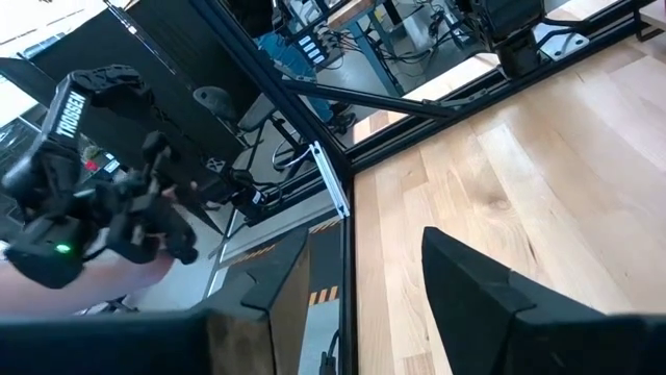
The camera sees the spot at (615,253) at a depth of 0.326 m.
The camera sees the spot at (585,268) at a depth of 0.333 m.
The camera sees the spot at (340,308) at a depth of 0.479 m.
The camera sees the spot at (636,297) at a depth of 0.296 m.
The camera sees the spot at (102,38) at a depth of 2.737 m.
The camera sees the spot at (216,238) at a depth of 2.602 m.
